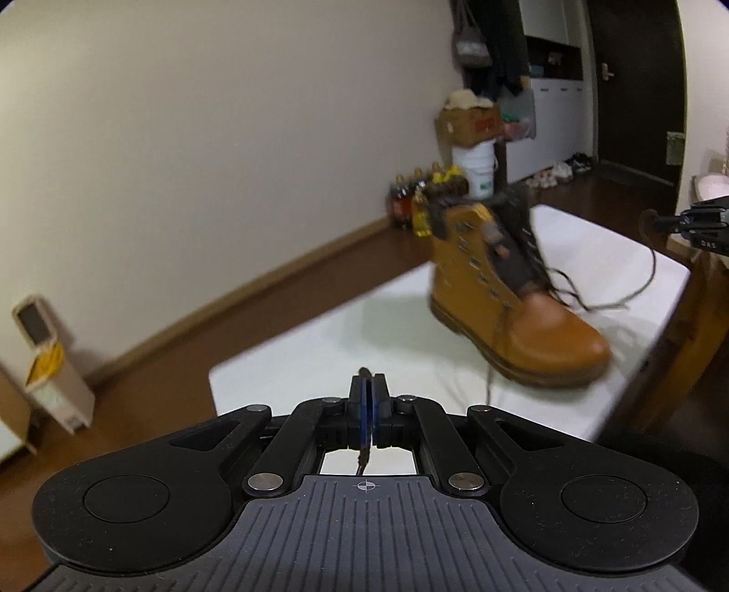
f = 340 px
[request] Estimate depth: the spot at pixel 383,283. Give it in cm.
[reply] Close to 179.6 cm.
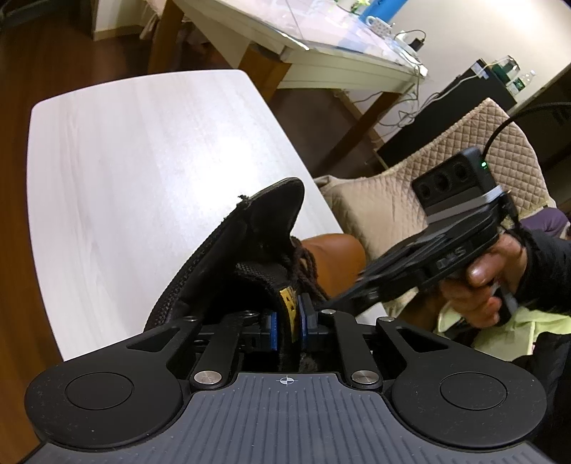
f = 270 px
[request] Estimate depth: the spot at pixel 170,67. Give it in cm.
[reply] Close to 127.4 cm.
